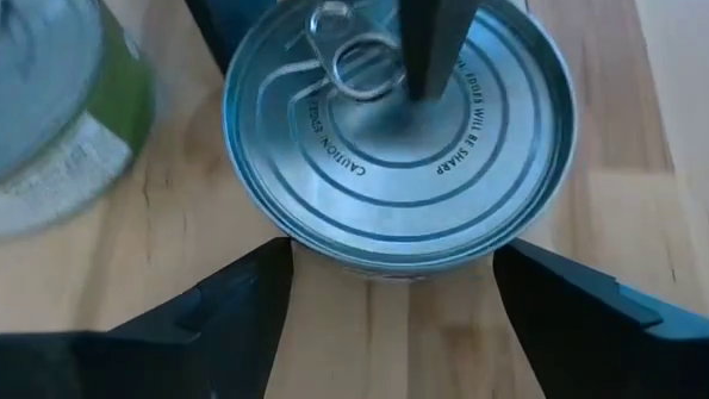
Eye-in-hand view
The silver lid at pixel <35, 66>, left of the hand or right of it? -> Left
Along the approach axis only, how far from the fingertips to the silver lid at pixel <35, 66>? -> 10 millimeters
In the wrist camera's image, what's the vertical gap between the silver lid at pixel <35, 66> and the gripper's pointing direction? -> 50 millimeters up
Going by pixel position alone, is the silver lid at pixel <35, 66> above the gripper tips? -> Yes
